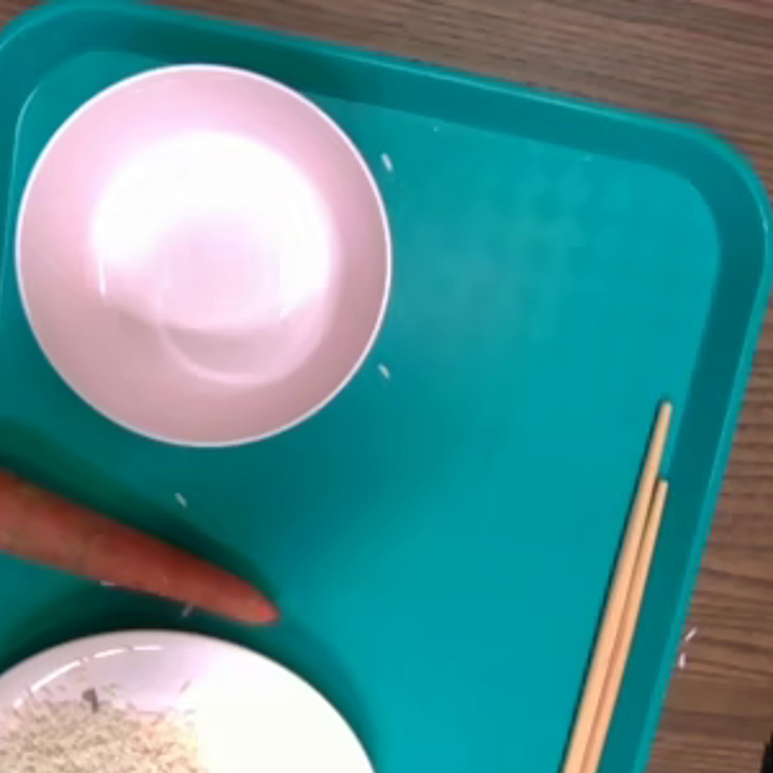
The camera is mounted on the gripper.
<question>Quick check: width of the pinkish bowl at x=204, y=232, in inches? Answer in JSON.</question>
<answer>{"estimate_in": 4.7}</answer>
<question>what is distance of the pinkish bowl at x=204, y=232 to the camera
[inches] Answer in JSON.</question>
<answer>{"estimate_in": 12.1}</answer>
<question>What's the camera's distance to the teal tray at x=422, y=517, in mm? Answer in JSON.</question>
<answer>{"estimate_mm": 340}</answer>
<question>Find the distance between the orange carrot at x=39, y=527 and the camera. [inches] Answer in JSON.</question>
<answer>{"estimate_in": 11.8}</answer>
